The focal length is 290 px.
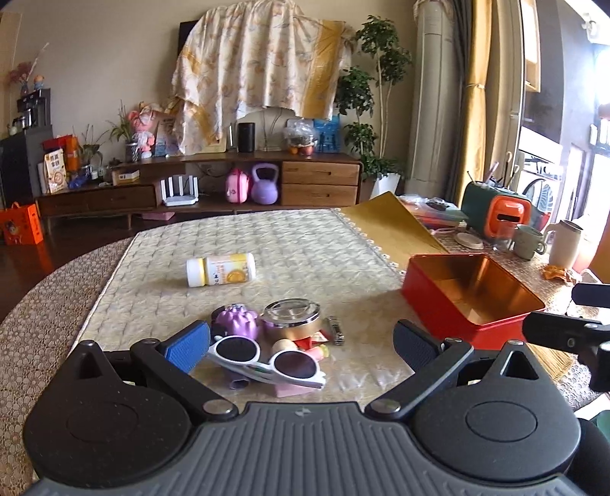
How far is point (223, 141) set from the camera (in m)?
1.830

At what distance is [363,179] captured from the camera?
1.793m

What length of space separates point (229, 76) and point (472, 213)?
1700 millimetres

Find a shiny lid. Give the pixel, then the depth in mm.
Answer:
(292, 319), 326 mm

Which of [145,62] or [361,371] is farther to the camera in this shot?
[145,62]

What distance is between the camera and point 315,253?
1.817 ft

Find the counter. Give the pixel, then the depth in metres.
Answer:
(267, 244), 0.581 metres

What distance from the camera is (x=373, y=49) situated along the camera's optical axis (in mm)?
1503

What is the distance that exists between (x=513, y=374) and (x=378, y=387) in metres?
0.238

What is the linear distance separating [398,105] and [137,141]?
6.117 ft

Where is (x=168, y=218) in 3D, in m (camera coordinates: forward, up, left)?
(1.949, 0.266, 0.990)

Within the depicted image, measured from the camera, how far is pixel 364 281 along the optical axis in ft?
1.553

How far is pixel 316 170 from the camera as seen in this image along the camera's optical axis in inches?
68.79

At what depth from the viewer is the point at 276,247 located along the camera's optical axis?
56.9 cm

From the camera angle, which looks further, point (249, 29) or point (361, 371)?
point (249, 29)

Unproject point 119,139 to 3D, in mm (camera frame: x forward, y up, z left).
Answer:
(1718, 868, 1383)

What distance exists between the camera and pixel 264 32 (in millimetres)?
1477

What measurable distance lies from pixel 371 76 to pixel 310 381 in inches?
77.34

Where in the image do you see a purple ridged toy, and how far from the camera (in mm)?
(238,321), 305 mm

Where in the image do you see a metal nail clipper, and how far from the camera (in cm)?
(336, 330), 35.8 cm

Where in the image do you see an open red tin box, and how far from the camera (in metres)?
(473, 301), 0.436 metres

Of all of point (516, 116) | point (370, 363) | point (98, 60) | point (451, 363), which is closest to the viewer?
point (451, 363)
